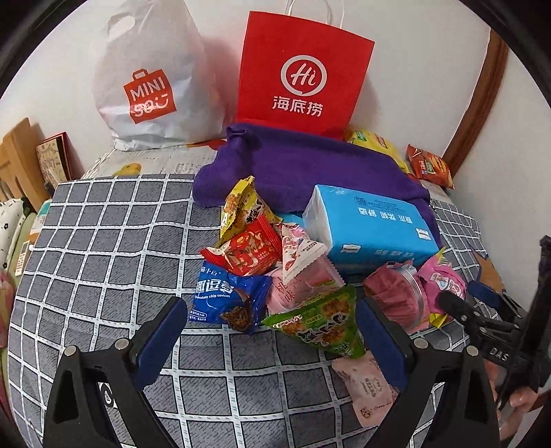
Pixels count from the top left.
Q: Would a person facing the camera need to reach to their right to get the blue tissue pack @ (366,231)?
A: No.
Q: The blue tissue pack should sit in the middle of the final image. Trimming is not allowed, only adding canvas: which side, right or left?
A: Right.
